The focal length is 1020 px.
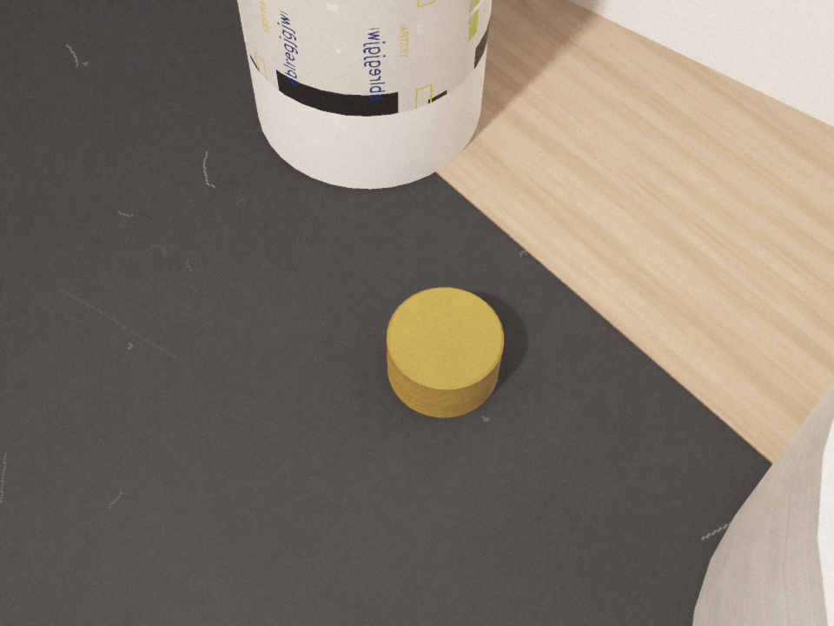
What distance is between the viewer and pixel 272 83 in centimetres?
34.9

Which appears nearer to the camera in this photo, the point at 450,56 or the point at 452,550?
the point at 452,550

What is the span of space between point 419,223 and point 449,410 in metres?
0.079

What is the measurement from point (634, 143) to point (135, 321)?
0.648 feet

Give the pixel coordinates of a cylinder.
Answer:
[444,351]

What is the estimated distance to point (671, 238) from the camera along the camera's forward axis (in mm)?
369

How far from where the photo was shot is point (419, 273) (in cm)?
36.1

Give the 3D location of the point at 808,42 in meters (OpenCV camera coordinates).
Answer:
(0.145, -0.100, 0.376)

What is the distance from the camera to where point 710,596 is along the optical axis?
0.282m

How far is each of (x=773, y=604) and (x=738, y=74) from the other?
0.824ft

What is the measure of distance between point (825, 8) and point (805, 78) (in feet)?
0.108

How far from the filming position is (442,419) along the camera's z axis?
1.089 ft

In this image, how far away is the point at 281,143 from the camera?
1.238 ft

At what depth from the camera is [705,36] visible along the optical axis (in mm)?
402

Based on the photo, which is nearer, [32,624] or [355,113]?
[32,624]

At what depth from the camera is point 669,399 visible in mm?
337

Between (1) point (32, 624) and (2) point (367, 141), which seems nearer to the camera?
(1) point (32, 624)

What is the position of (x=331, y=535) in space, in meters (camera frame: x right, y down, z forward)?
(-0.026, 0.068, 0.312)
